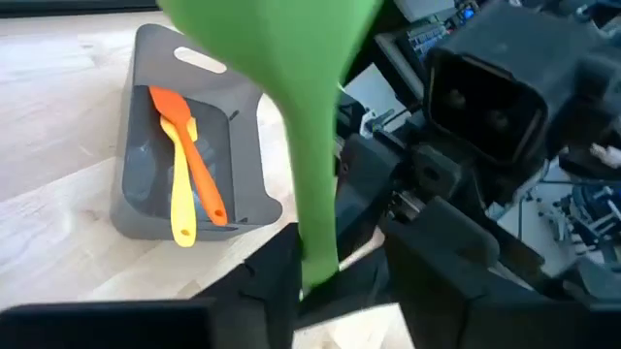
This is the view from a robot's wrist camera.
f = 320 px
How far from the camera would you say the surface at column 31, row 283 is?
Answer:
22.6 centimeters.
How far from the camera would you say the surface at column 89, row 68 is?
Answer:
31.9 centimeters.
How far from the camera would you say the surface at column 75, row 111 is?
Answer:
29.4 centimeters.
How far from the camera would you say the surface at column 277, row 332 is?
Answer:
6.6 centimeters.
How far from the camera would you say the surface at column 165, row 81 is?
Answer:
35.3 centimeters.
